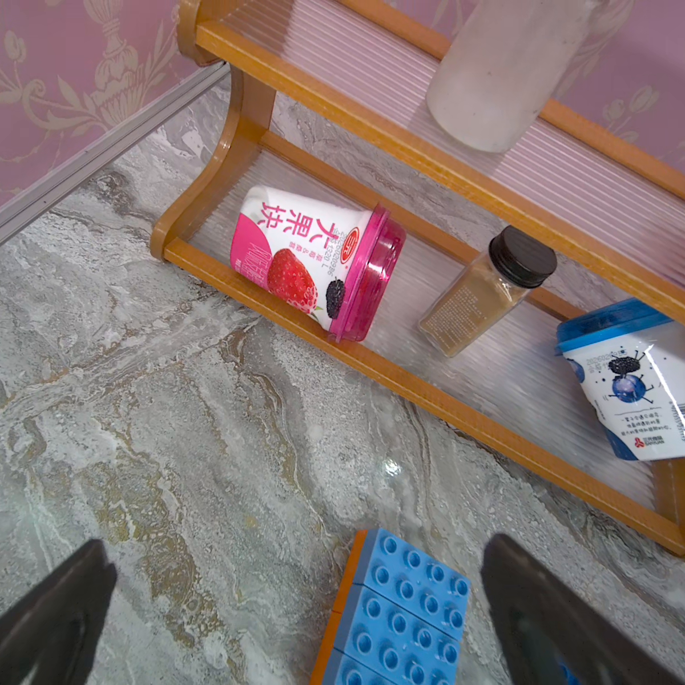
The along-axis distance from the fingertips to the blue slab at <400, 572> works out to 3 inches.
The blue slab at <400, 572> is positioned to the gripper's right.
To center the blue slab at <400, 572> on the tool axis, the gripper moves 2 inches right and 5 inches down.
